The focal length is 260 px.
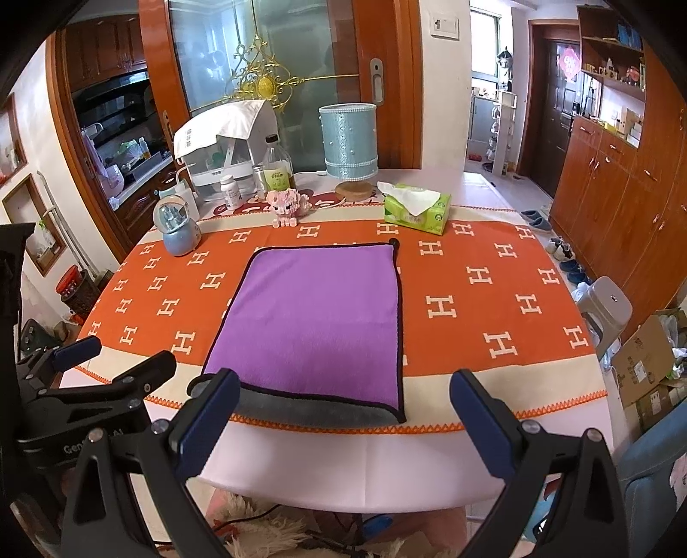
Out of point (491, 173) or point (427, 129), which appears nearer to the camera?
point (427, 129)

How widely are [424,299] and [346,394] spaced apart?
0.652 feet

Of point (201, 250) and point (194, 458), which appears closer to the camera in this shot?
point (194, 458)

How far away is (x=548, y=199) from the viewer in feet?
6.817

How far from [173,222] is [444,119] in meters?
0.829

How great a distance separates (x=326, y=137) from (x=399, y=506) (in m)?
0.694

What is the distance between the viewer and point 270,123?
0.670m

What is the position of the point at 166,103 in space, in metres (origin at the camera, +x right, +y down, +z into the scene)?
(-0.653, -0.703, 0.596)

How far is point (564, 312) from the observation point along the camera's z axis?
1.176ft

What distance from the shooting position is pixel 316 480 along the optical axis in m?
0.250

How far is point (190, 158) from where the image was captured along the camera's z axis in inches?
25.20

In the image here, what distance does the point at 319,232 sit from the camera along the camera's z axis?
56.3 cm

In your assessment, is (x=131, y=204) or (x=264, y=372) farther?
(x=131, y=204)

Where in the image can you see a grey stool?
[605,309]

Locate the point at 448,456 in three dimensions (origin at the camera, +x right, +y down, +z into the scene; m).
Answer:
(0.123, 0.192, 0.252)

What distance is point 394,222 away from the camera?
552 millimetres

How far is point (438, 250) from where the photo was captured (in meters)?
0.492

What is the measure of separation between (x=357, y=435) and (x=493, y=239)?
0.482 m
